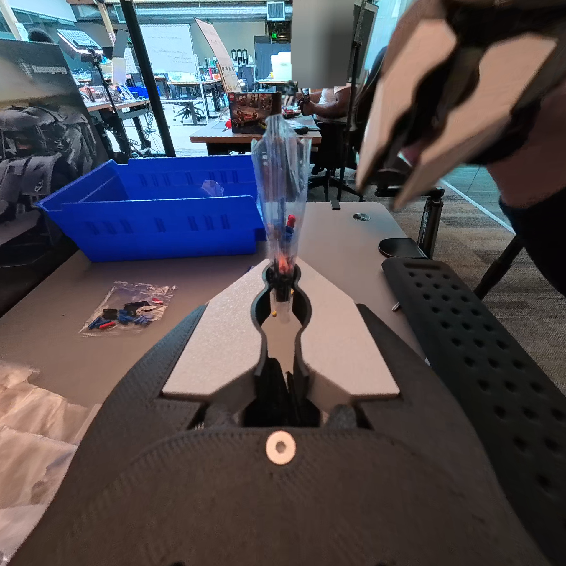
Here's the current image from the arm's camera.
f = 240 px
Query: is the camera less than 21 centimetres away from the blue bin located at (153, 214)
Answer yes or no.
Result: No.
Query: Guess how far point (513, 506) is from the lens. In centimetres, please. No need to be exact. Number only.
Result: 15
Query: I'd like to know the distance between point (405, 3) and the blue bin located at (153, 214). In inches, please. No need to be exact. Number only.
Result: 211
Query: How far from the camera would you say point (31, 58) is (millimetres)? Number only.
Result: 332
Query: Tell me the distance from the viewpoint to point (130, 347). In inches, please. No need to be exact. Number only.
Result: 10
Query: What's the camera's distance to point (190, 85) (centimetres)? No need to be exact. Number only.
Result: 446
